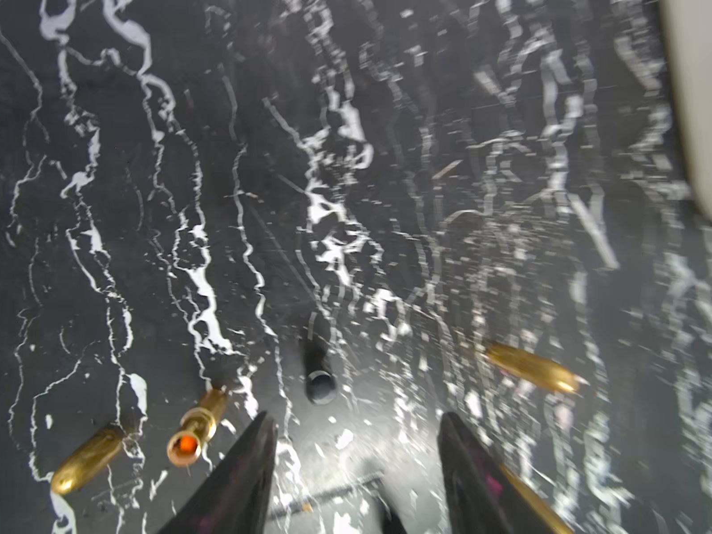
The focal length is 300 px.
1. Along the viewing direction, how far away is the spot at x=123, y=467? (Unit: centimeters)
The spot at x=123, y=467 is at a depth of 20.6 centimeters.
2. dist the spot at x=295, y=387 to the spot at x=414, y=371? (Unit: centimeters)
A straight line from the spot at x=295, y=387 to the spot at x=414, y=371 would be 9.5 centimeters long.
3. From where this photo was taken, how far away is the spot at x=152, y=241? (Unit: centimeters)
The distance between the lens and the spot at x=152, y=241 is 21.0 centimeters.
